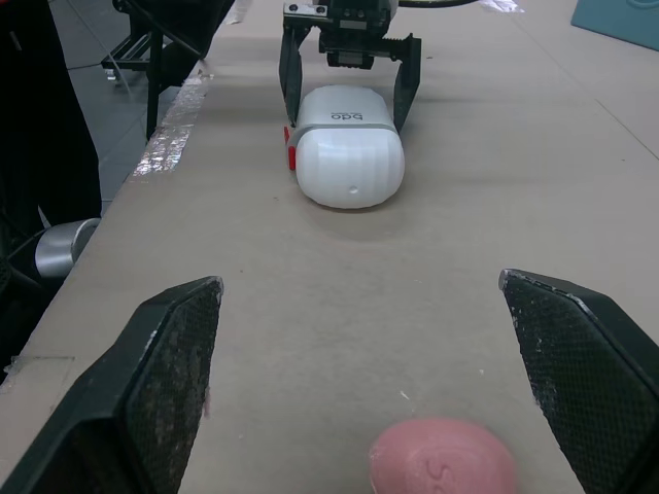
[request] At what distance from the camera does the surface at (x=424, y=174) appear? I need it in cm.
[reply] It's 28.1 centimetres away.
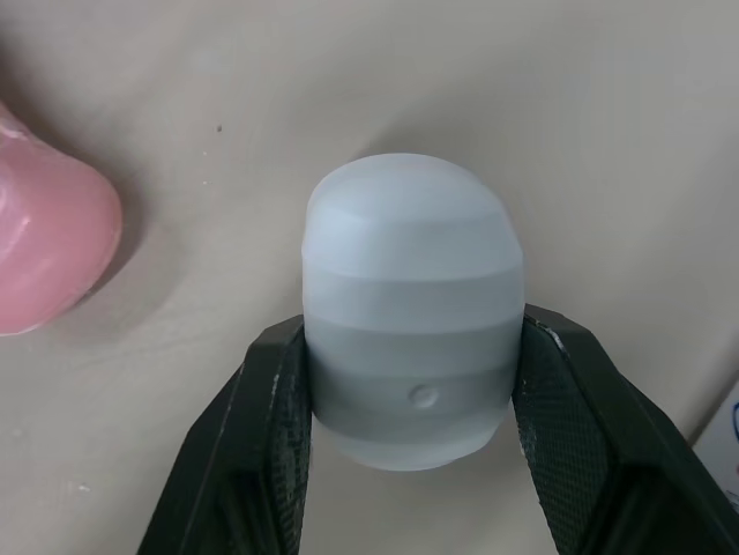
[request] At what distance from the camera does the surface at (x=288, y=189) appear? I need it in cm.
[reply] It's 11.3 centimetres away.
